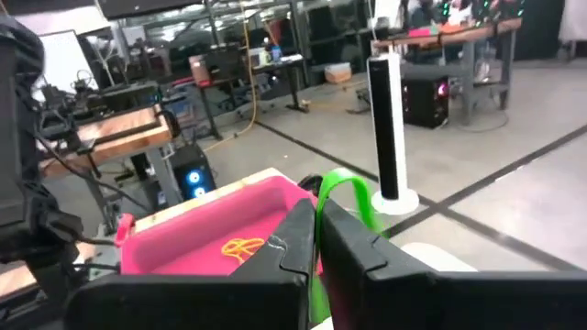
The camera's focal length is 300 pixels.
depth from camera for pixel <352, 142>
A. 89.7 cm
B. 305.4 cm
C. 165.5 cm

B. 305.4 cm

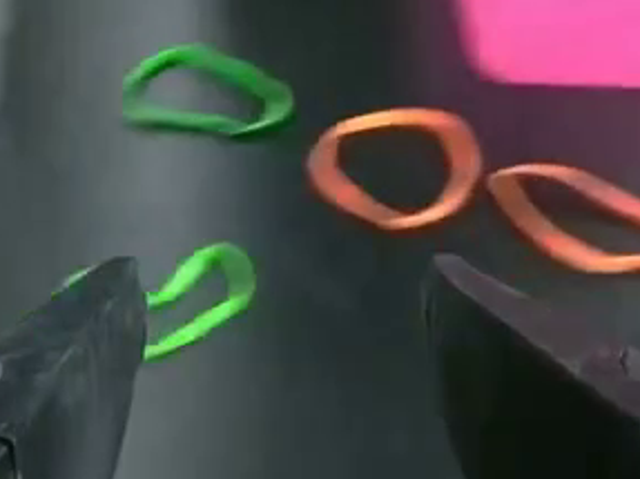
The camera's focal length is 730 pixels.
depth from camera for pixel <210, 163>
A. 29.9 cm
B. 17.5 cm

A. 29.9 cm

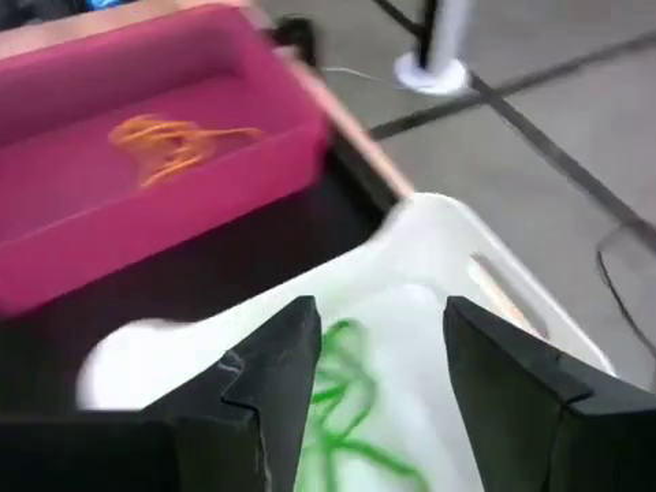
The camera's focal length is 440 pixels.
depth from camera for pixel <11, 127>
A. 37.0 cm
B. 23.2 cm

A. 37.0 cm

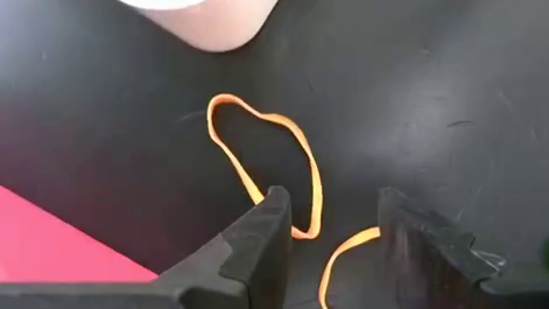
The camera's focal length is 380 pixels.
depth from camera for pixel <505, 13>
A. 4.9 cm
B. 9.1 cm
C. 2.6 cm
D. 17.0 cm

D. 17.0 cm

